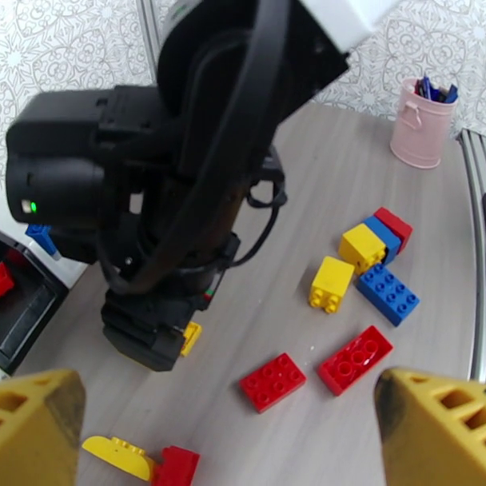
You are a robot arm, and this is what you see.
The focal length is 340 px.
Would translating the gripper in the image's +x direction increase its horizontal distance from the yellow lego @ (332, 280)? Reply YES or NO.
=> NO.
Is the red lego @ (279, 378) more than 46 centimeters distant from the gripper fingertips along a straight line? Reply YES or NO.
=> NO.
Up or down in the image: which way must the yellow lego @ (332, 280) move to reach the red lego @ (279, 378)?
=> Down.
